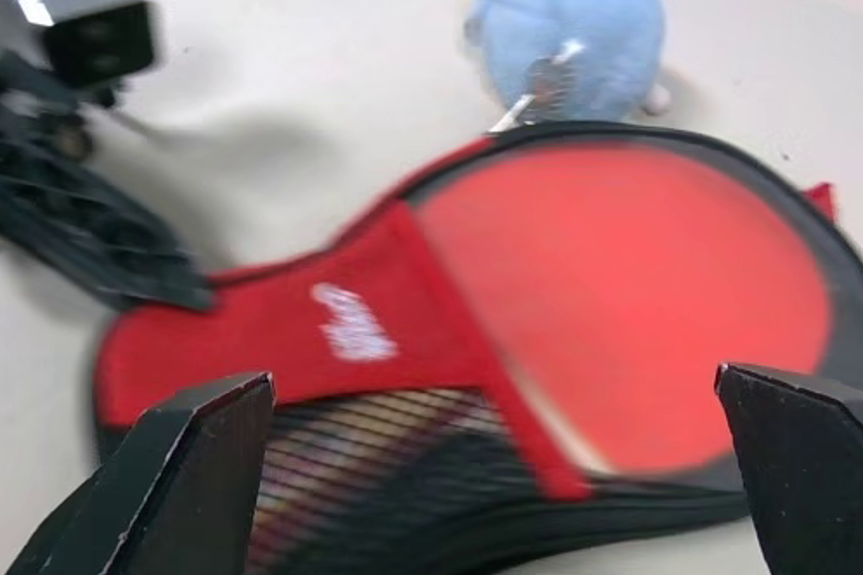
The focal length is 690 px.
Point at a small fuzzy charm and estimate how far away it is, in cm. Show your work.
Location: (584, 11)
Edges: (476, 43), (663, 31)
Apparent size = √((663 − 476)² + (43 − 31)²) = 187 px
Real size ≈ 7.8 cm
Distance from the camera = focal length × real size / apparent size = 690 × 7.8 / 187 = 28.8 cm
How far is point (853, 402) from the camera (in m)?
0.074
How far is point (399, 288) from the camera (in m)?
0.216
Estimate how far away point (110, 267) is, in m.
0.199
